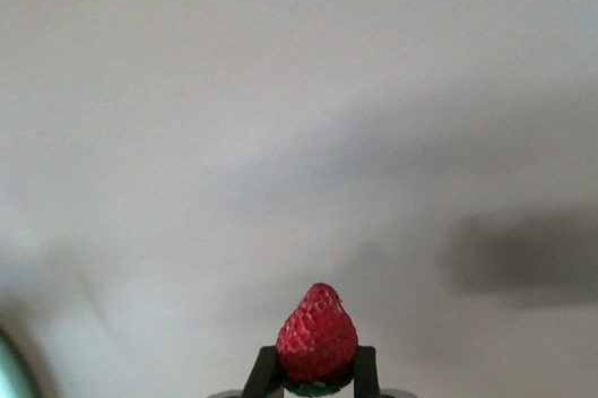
Find the true width of the red strawberry at (317,343). I need it in mm. Roughly is fine. -> It's about 27 millimeters across.
Looking at this photo, is the red strawberry at (317,343) or the mint-green plate at (10,397) farther from where the picture was taken? -> The mint-green plate, by depth.
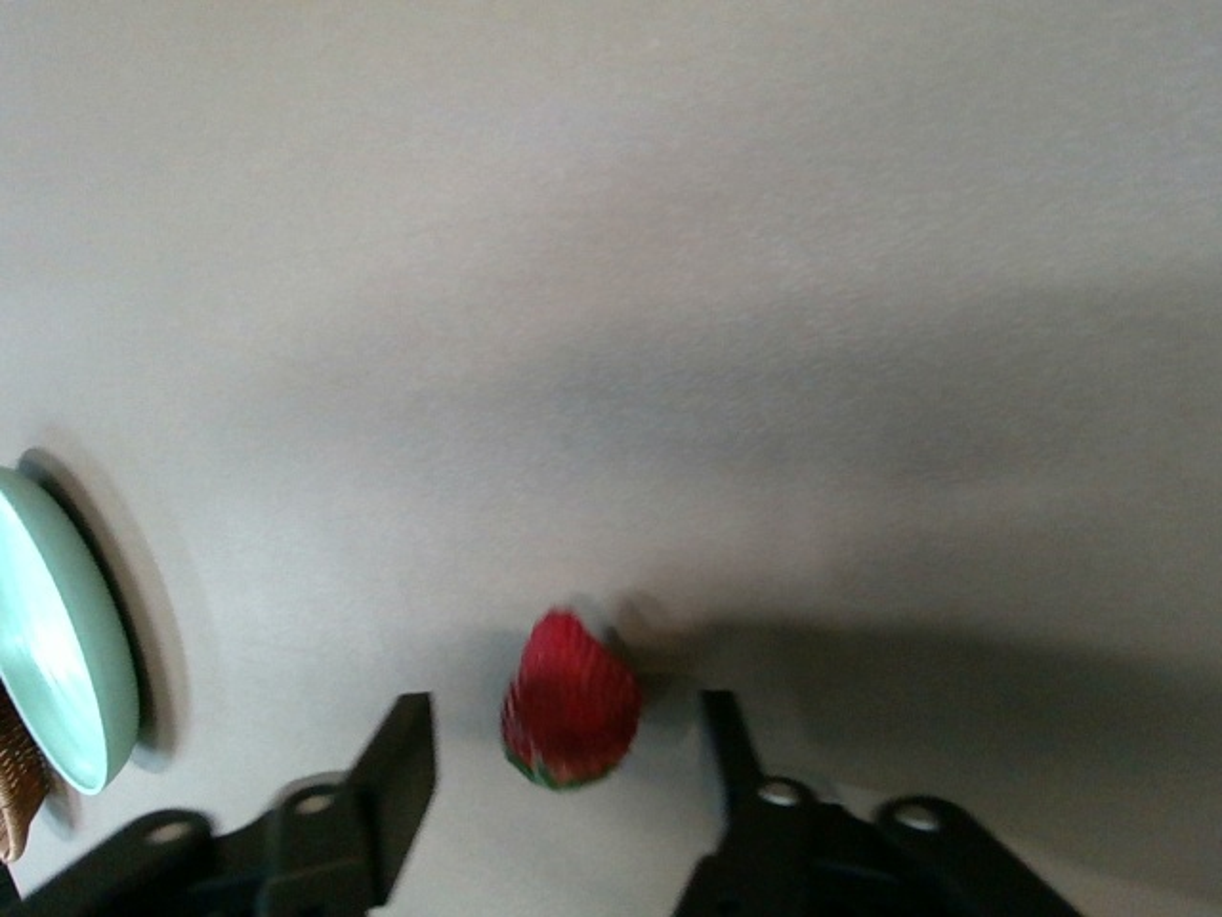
Looking at this photo, is the red strawberry at (569,715) or the mint-green plate at (52,682) farther from where the picture was taken? -> The mint-green plate, by depth.
